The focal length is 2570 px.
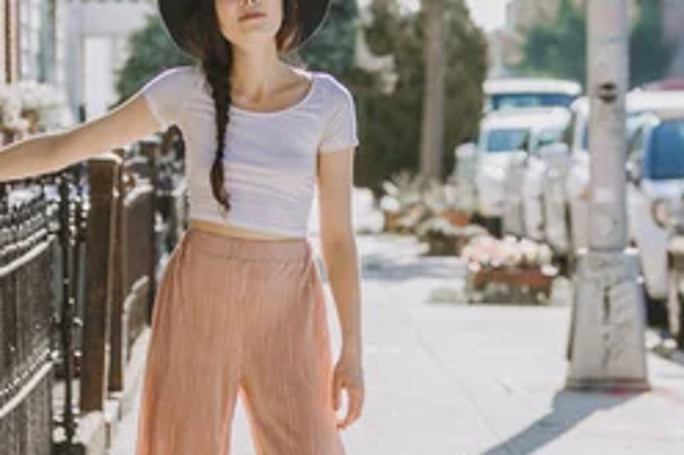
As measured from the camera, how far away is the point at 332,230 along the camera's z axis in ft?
19.0

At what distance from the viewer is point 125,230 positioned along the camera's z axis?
12.8m

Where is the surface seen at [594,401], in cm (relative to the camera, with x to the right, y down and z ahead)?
(135, 93, 1374)

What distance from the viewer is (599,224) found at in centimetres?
1459

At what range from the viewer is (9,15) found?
2329cm

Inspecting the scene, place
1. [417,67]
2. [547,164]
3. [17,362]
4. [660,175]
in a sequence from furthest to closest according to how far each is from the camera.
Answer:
[417,67] > [547,164] > [660,175] > [17,362]

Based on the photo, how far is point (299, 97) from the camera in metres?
5.76

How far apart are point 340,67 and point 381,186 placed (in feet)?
12.5

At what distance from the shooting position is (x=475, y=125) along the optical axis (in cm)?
4604

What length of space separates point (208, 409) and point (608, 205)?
9.11m

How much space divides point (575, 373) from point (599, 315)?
36cm

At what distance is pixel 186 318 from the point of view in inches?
224

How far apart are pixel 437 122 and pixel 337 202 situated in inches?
1364

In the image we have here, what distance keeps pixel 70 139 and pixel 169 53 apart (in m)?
38.2

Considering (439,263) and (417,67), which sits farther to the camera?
(417,67)

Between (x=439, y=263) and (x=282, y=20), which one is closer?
(x=282, y=20)

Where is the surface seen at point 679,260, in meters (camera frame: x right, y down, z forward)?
(2.30, 0.23, 17.52)

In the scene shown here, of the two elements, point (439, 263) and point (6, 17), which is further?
point (439, 263)

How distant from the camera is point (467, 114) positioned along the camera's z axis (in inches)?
1810

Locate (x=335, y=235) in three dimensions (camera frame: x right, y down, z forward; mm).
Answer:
(-16, 19, 5790)

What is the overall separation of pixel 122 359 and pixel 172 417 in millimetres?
6639

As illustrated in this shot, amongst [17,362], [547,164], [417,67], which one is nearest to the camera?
[17,362]

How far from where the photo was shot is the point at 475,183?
33599 mm
